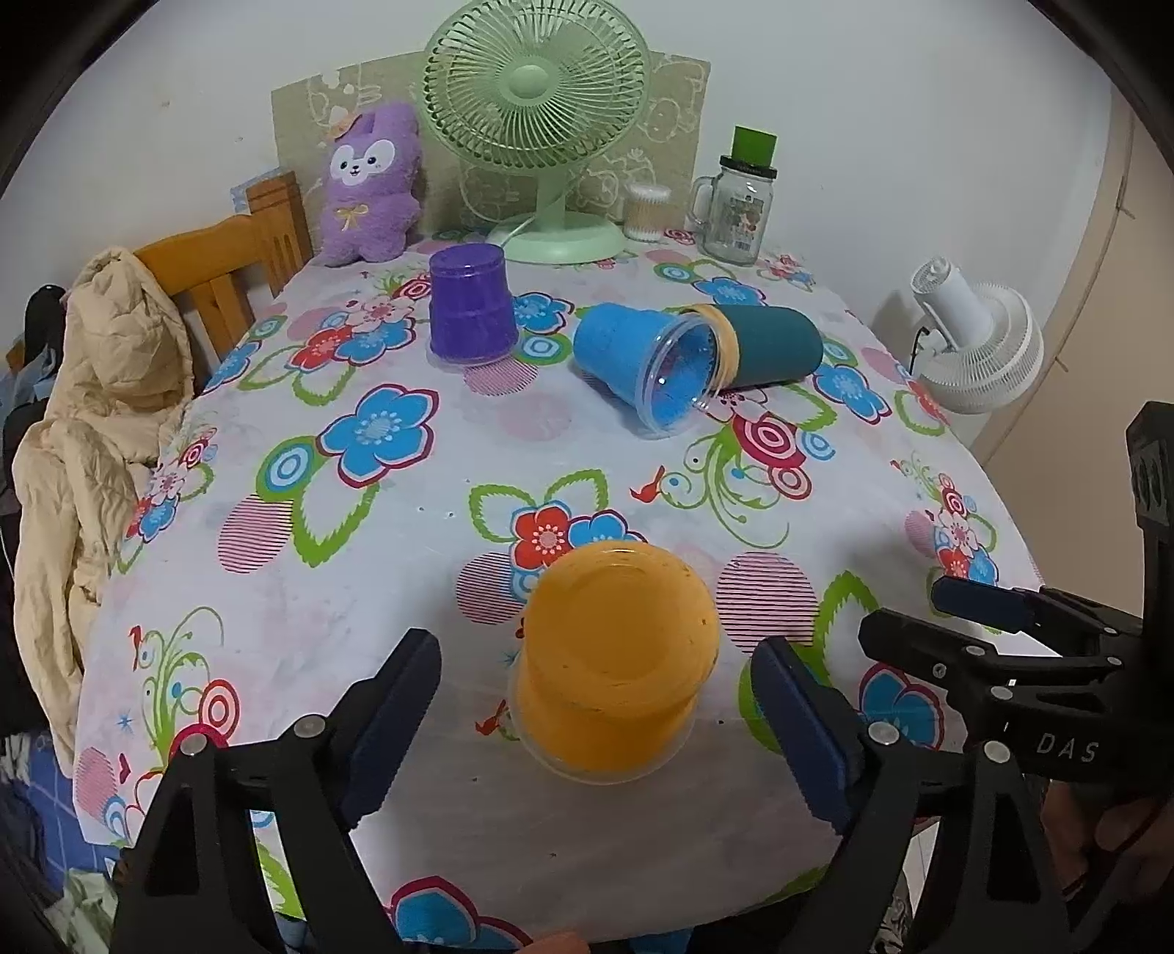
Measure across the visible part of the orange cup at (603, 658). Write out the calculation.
Actual span: about 4.8 cm
Edges: (524, 630), (698, 692)
Span in pixels = sqrt((698 - 524)^2 + (692 - 630)^2) = 185 px
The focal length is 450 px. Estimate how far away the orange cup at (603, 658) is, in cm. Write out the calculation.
Distance = focal length * actual span / span in pixels = 450 * 4.8 / 185 = 11.7 cm
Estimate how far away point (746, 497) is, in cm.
25.5
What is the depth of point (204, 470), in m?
0.241
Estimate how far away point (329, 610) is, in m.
0.193
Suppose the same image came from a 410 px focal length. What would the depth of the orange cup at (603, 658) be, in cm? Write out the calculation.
Distance = focal length * actual span / span in pixels = 410 * 4.8 / 185 = 10.6 cm
